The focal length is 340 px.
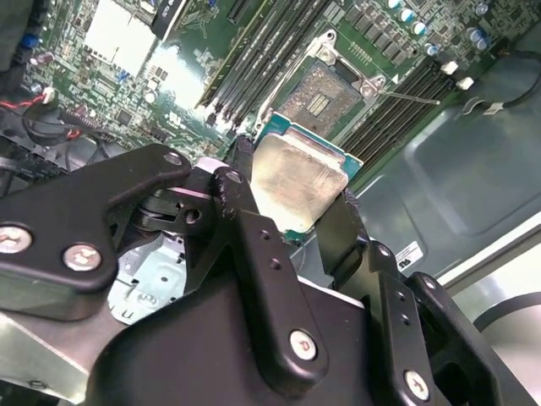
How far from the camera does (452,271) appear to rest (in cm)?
19.6

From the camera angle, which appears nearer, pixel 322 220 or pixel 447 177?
pixel 322 220

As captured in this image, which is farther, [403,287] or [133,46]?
[133,46]

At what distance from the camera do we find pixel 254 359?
2.45 inches

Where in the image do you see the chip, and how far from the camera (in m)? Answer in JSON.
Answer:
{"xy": [299, 182], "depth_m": 0.145}

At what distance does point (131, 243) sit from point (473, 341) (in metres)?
0.100

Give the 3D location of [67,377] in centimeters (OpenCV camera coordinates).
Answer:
(-3.3, 2.9, 5.5)

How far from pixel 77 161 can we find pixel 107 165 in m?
0.280

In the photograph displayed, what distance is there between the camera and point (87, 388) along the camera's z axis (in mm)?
51

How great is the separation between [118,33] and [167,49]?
37 mm

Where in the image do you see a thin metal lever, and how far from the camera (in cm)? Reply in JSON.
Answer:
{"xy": [422, 100], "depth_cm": 28.5}

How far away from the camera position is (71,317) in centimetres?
5.8

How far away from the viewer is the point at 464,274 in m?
0.196

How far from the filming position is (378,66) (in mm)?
271

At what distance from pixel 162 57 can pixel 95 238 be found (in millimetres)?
247

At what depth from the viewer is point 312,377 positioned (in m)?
0.057

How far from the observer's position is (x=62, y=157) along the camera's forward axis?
313 mm

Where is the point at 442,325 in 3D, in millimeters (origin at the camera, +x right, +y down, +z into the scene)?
(51, 37, 98)
